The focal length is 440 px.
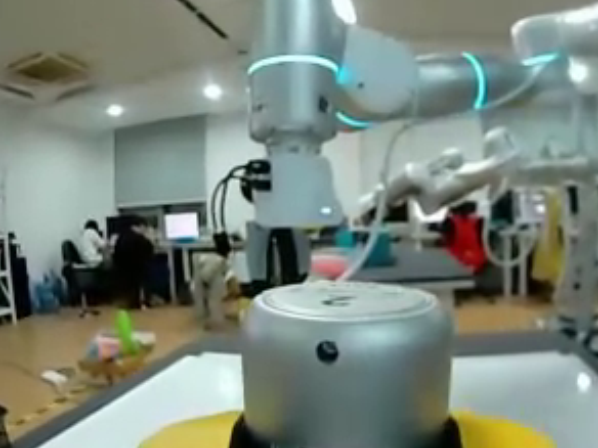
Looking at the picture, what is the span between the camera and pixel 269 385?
89mm

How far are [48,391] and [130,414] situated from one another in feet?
8.01

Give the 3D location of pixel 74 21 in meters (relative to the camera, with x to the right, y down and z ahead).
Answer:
(-1.831, -1.590, 2.856)

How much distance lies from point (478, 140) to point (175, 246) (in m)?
3.80

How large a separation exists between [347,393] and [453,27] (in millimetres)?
3960

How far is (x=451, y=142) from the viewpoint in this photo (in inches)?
188.58

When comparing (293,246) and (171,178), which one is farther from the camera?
(171,178)

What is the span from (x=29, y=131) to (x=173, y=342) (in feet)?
11.06

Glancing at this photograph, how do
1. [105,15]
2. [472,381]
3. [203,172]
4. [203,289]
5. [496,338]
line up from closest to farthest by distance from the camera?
[472,381], [496,338], [105,15], [203,289], [203,172]

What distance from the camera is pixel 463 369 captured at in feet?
1.74

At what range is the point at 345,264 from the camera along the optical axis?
168.4cm

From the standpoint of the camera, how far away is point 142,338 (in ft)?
8.80

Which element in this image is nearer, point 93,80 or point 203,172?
point 93,80

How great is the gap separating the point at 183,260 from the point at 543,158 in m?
4.30

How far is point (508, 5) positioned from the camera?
2864 mm

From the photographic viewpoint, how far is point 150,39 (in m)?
3.45

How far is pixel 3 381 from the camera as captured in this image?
233.7 cm

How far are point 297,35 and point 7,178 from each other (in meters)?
5.25

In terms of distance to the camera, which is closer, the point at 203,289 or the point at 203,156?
the point at 203,289

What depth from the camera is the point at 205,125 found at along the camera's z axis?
532.6 centimetres

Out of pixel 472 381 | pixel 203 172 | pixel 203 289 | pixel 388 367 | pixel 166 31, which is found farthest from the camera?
pixel 203 172

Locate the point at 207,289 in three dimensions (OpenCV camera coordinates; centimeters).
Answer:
(-83.2, 58.7, 385.1)

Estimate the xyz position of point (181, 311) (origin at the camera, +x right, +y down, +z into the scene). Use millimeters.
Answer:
(-1304, 952, 4582)
